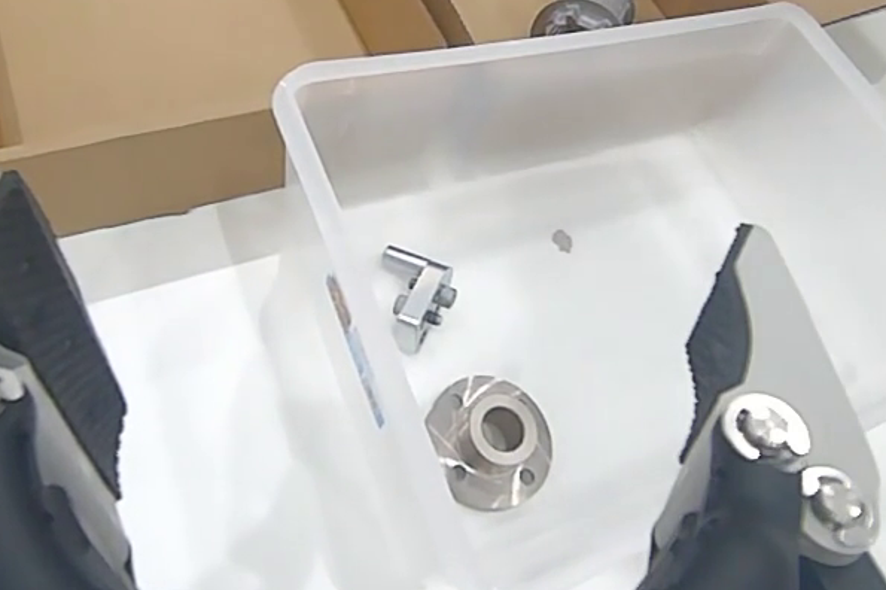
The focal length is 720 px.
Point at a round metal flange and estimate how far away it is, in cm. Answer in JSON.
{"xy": [486, 431], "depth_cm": 31.0}
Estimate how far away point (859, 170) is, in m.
0.354
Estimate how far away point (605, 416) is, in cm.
33.3
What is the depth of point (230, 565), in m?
0.272
